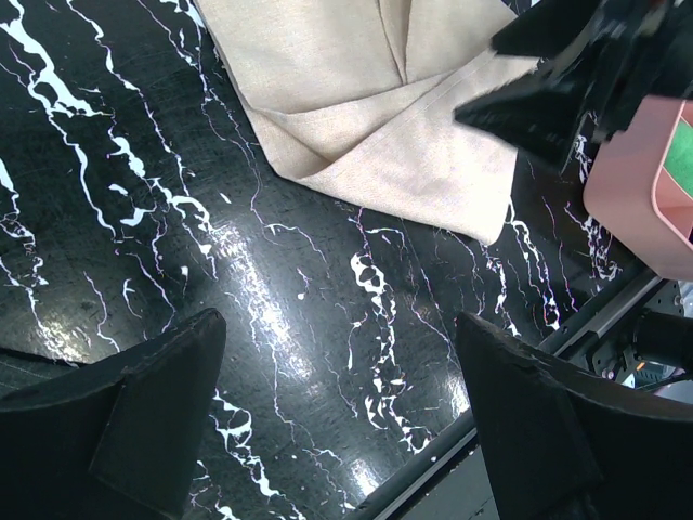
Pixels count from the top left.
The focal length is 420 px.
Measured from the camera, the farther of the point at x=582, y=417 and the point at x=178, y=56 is the point at x=178, y=56.
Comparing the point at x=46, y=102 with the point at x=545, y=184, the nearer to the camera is the point at x=46, y=102.
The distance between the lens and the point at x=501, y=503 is 0.108 m.
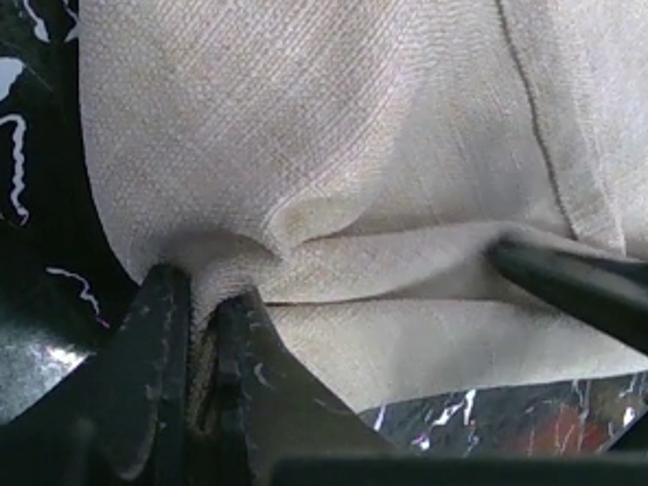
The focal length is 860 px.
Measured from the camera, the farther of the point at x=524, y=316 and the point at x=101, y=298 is the point at x=524, y=316.
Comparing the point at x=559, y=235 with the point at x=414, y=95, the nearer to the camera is the point at x=414, y=95.
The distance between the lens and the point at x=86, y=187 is 0.133 m.
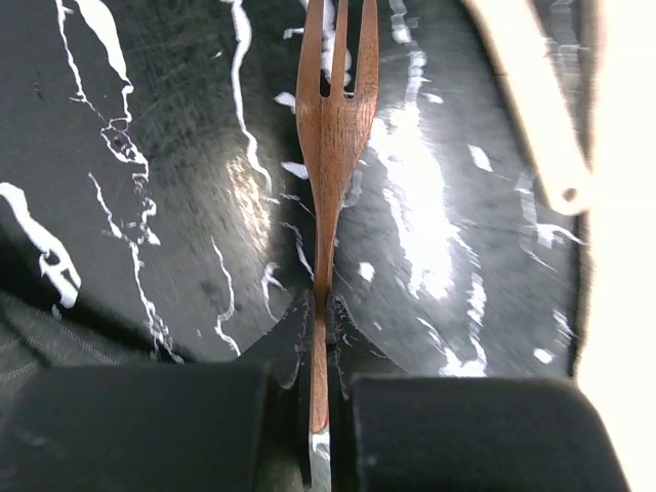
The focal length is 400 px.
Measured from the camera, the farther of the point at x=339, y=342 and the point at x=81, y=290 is the point at x=81, y=290.
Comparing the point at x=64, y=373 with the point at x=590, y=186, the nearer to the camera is the point at x=64, y=373.
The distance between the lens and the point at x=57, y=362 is 0.158 m.
